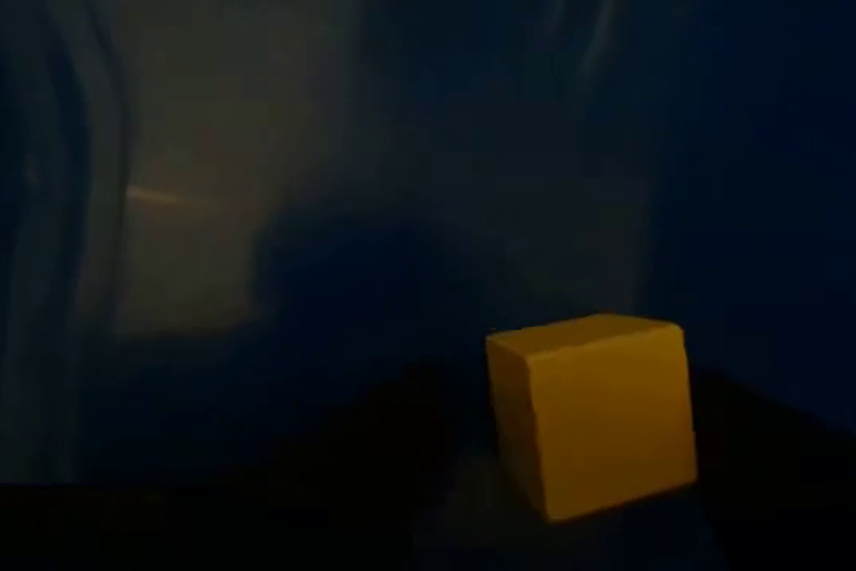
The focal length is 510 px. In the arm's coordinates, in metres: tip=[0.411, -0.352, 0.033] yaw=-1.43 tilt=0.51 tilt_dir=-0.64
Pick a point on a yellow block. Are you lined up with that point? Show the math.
Yellow block: pixel (592, 411)
Where the gripper would land: (541, 373)
Error right in the picture ≈ -0.003 m
Error up in the picture ≈ -0.002 m
Picture right, in the arm's axes = (cos(yaw), sin(yaw)) = (cos(-1.43), sin(-1.43)) = (0.140, -0.990)
Picture up, in the arm's axes = (-sin(yaw), cos(yaw)) = (0.990, 0.140)
Move = error right × picture right + error up × picture up = -0.003 × (0.140, -0.990) + (-0.002) × (0.990, 0.140) = (-0.002, 0.003) m
New position = tip + move = (0.411, -0.352) + (-0.002, 0.003) = (0.409, -0.349) m
Distance to move = √((-0.002)² + 0.003²) = 0.004 m
Lined up (within 0.02 m)? 0.004 < 0.02, so yes
